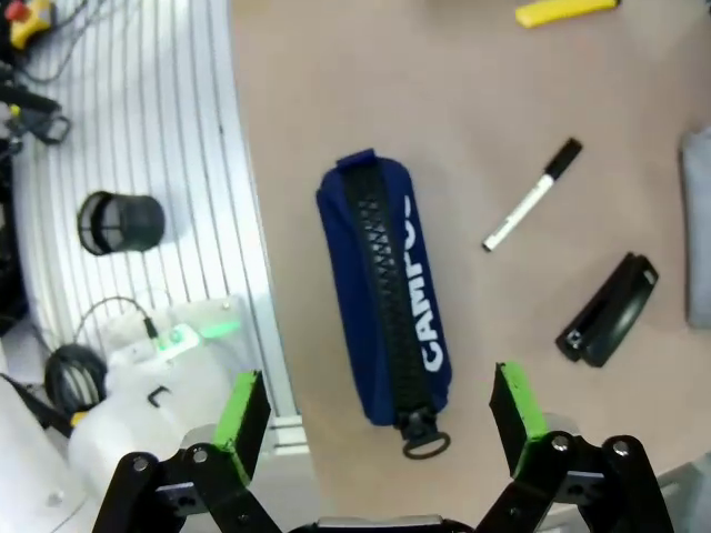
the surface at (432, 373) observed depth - 31.8 centimeters
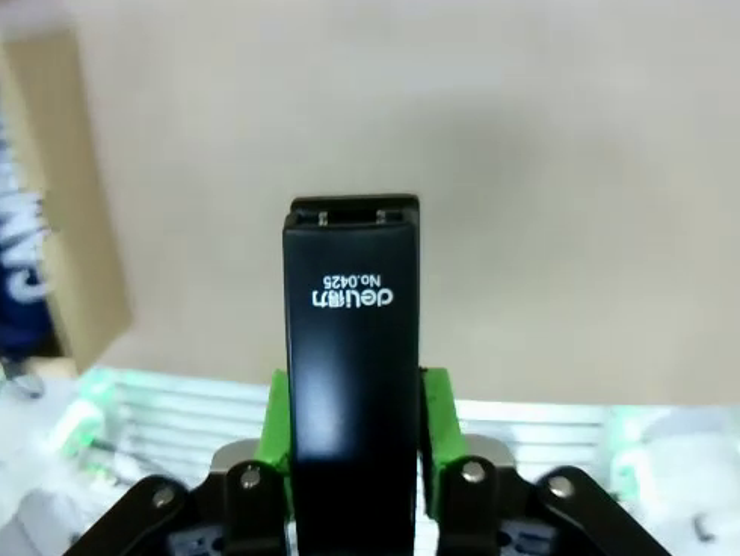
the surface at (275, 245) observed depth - 37.2 centimeters
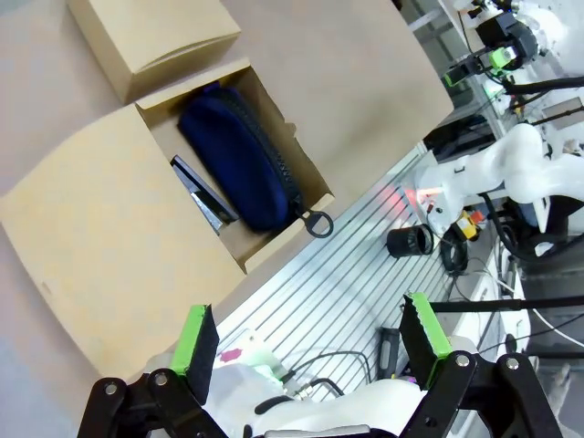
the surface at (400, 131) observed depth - 73.7 centimeters
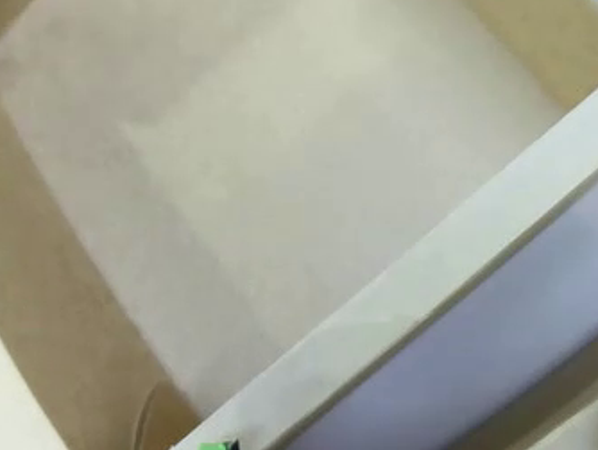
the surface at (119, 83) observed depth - 27.2 centimeters
